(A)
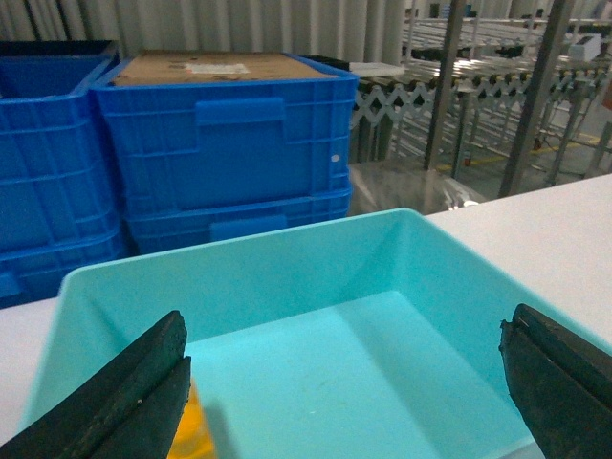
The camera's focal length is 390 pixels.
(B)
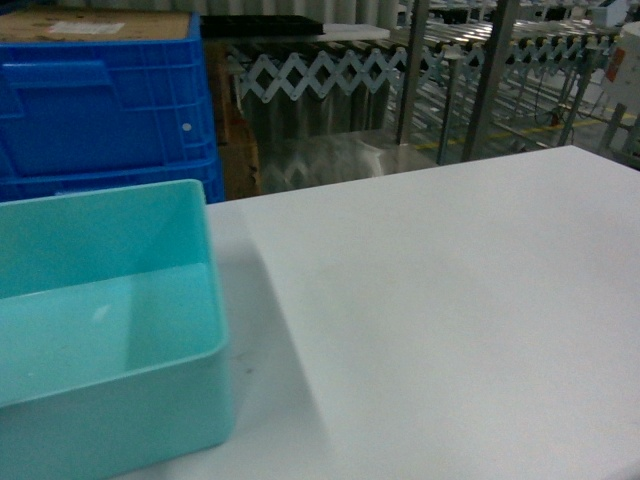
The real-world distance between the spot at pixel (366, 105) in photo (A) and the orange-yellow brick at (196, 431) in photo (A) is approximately 1349 mm.
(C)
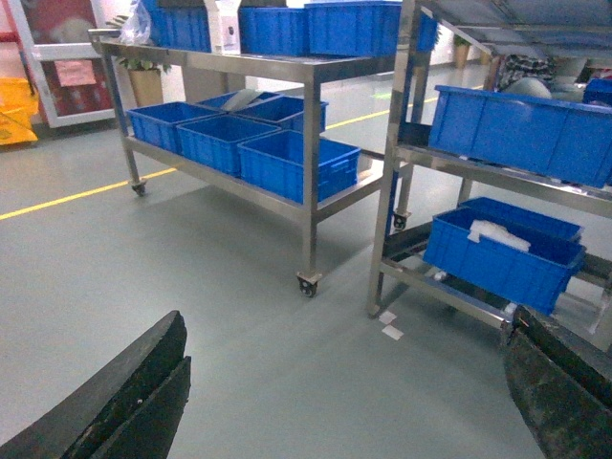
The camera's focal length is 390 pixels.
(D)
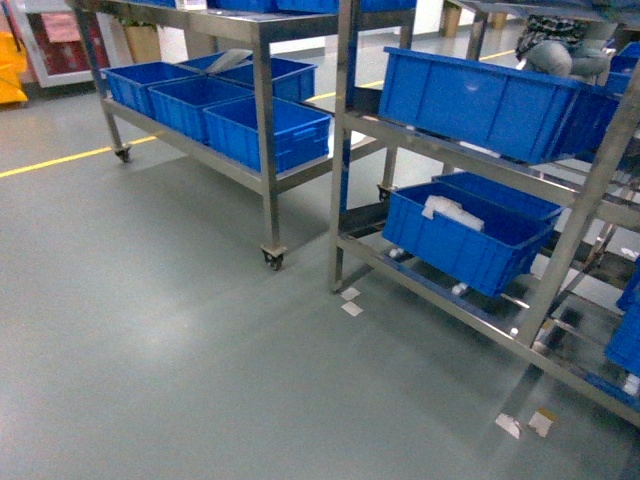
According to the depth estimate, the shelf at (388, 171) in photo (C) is 1187 mm from the camera.
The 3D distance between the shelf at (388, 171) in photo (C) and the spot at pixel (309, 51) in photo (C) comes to 706 mm.
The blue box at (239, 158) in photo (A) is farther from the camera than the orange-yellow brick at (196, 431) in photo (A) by 270 mm.
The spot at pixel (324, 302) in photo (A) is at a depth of 410 mm.
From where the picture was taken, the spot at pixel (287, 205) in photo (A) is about 546 mm away.
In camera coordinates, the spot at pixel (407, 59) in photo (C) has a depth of 1027 mm.
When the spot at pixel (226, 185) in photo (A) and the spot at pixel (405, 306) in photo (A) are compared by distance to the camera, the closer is the spot at pixel (405, 306) in photo (A).
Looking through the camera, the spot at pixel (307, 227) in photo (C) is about 1426 mm away.
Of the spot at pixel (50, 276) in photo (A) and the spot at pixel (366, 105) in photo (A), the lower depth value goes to the spot at pixel (50, 276) in photo (A).
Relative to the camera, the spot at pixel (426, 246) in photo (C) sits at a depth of 1527 mm.
